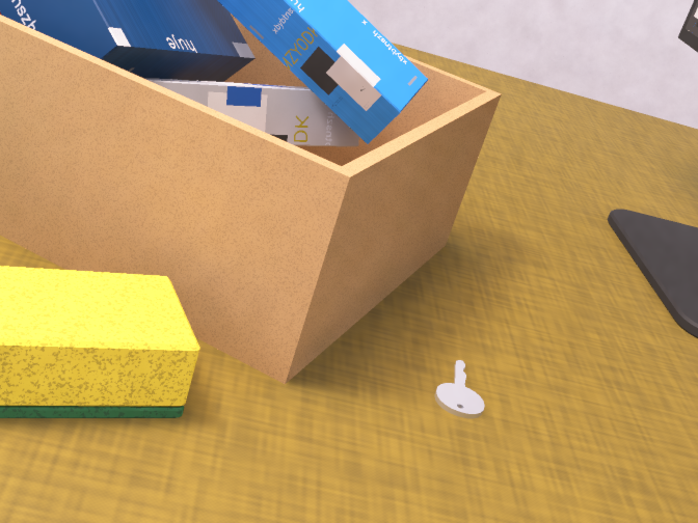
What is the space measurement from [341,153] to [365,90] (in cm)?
11.9

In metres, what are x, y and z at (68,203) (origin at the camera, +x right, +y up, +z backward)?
(-0.153, 0.031, -0.552)

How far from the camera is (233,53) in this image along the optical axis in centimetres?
67.3

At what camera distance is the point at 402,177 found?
1.848 ft

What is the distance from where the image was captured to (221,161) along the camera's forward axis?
504 millimetres

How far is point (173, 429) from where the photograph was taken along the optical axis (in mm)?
469

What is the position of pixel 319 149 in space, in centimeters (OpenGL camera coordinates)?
(-2.2, 8.4, -76.3)

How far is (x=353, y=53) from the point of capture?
641mm

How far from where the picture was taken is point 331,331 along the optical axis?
0.568 meters

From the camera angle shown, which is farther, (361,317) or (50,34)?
(361,317)

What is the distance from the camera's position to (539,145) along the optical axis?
1.060 m

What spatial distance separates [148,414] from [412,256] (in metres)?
0.255

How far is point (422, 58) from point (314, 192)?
2.637 ft

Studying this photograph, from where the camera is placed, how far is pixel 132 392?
45.8 cm

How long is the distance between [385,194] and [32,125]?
0.194 metres

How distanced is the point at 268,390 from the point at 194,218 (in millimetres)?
96

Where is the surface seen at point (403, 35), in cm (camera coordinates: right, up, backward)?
(15.2, 63.0, -284.2)

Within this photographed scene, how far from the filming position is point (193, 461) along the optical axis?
1.485ft

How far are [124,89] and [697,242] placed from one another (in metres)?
0.571
